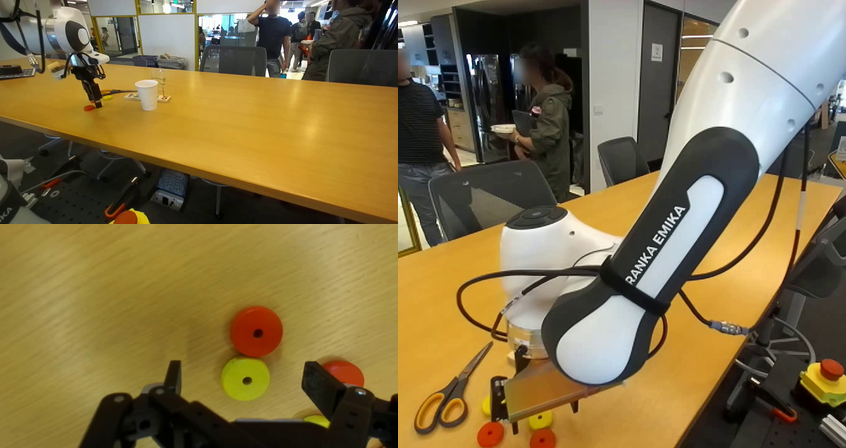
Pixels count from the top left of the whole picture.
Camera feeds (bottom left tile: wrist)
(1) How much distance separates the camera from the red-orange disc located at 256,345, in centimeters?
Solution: That's 16.2 centimeters.
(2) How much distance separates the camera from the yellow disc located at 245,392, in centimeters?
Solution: That's 17.6 centimeters.
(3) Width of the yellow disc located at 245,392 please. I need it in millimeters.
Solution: Around 37 millimeters, I'd say.
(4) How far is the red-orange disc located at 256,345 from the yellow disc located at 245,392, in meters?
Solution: About 0.040 meters.
